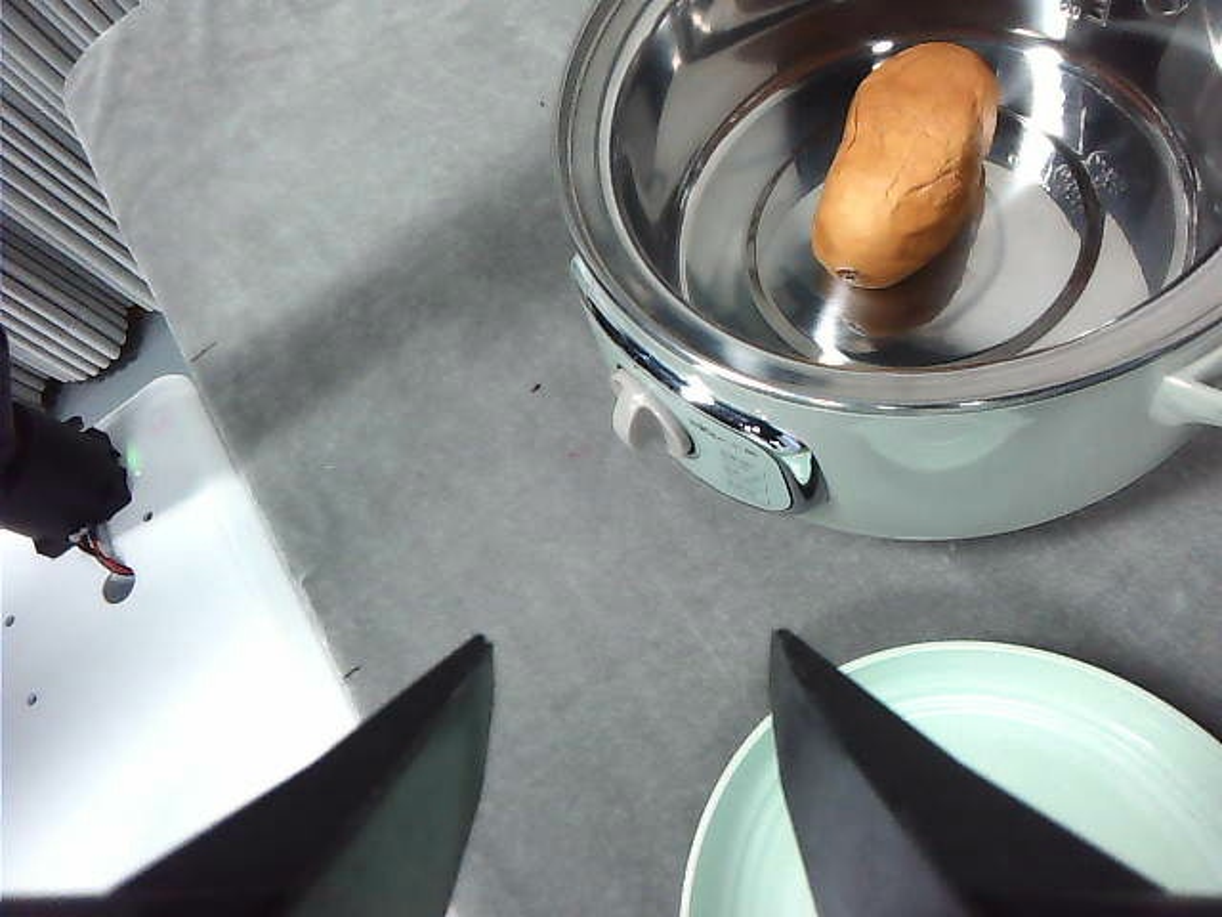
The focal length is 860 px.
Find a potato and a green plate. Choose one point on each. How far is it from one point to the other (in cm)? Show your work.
Potato: pixel (905, 176), depth: about 29.3 cm
Green plate: pixel (1058, 730), depth: about 30.1 cm
Offset across the image: about 19.8 cm
Depth offset = 30.1 - 29.3 = 0.8 cm
Total distance = sqrt(offset across the image^2 + depth offset^2) = sqrt(19.8^2 + 0.8^2) = 19.8 cm
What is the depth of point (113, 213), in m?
0.56
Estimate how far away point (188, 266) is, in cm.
52.2
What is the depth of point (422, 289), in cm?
46.5
